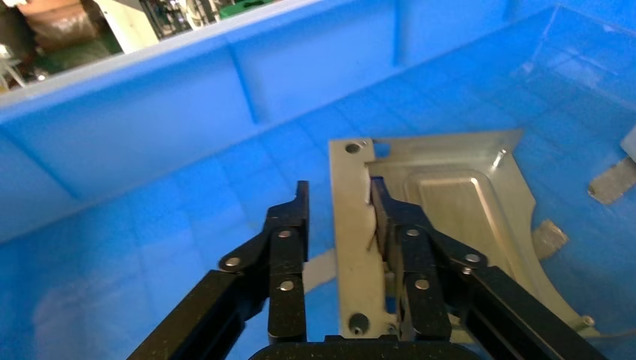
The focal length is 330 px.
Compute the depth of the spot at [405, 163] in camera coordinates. 242mm.
